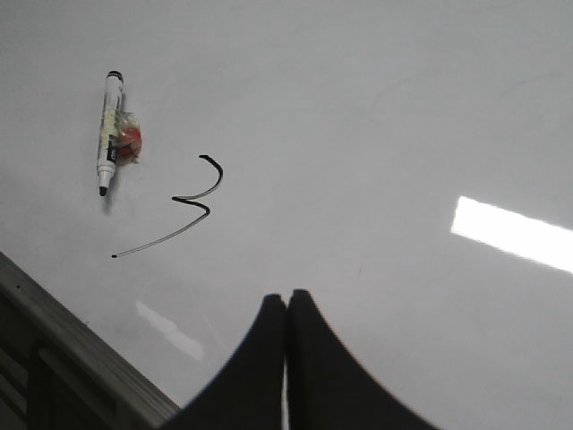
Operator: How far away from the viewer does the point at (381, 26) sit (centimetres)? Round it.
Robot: 38 centimetres
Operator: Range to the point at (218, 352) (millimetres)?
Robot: 294 millimetres
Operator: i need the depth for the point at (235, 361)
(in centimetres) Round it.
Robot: 8 centimetres
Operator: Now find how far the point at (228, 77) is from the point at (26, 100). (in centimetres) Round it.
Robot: 25 centimetres
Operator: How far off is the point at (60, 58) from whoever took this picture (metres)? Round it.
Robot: 0.51 metres
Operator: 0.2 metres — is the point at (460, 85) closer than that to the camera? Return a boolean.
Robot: false
